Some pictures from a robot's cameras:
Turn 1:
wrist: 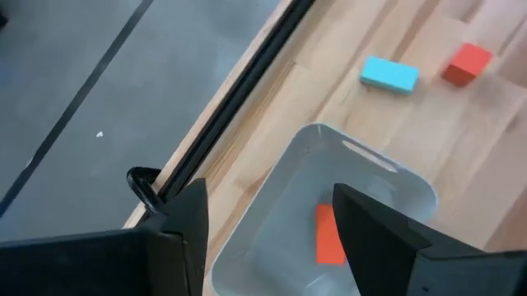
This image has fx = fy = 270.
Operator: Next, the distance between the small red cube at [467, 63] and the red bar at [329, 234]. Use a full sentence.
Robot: In the real scene, the small red cube at [467, 63] and the red bar at [329, 234] are separated by 23.4 cm, point to point.
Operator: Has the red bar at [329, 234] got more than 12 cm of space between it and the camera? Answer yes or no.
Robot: yes
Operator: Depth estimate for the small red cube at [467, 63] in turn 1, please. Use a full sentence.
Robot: The estimated depth of the small red cube at [467, 63] in turn 1 from the camera is 28.1 cm.
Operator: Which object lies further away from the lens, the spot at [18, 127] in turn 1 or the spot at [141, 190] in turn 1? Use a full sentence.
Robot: Given the spot at [18, 127] in turn 1 and the spot at [141, 190] in turn 1, the farther one from the lens is the spot at [18, 127] in turn 1.
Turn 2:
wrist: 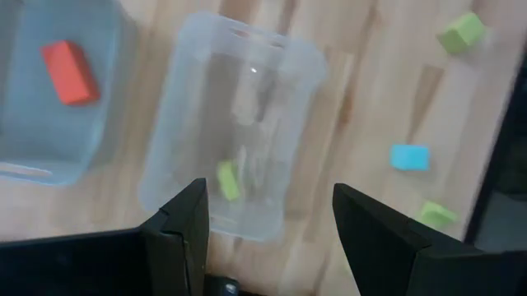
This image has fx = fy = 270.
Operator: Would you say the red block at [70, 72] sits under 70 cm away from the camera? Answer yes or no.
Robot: yes
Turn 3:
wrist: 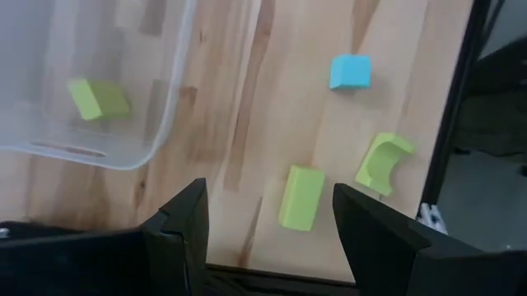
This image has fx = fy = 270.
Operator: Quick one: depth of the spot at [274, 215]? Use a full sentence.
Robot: The picture puts the spot at [274, 215] at a depth of 28.3 cm.
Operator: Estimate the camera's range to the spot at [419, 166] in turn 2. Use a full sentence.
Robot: The spot at [419, 166] in turn 2 has a depth from the camera of 32.7 cm.
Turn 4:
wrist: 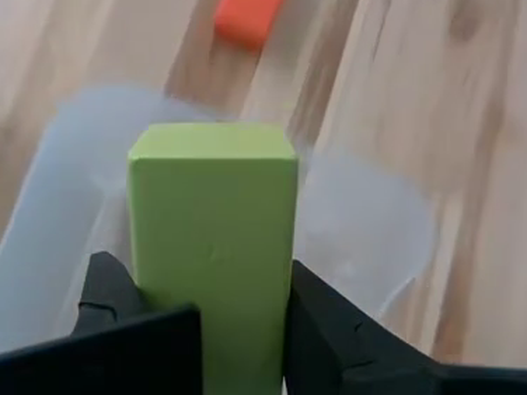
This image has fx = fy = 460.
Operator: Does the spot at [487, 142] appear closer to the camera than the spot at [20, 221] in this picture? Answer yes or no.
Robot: no
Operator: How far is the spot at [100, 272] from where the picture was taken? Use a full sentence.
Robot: The spot at [100, 272] lies at roughly 8.5 cm from the camera.
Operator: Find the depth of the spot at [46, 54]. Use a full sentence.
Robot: The spot at [46, 54] appears at a camera distance of 23.6 cm.
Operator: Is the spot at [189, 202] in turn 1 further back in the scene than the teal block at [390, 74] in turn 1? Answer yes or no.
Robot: no
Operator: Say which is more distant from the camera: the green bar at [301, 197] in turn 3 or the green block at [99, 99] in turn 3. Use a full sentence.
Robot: Of the green bar at [301, 197] in turn 3 and the green block at [99, 99] in turn 3, the one with the larger depth is the green bar.
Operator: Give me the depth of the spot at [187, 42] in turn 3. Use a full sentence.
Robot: The spot at [187, 42] in turn 3 appears at a camera distance of 25.3 cm.
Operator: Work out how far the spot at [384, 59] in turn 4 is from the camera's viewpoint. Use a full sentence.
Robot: The spot at [384, 59] in turn 4 is at a depth of 26.9 cm.
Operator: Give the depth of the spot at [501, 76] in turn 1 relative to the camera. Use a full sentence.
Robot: The spot at [501, 76] in turn 1 has a depth from the camera of 29.7 cm.
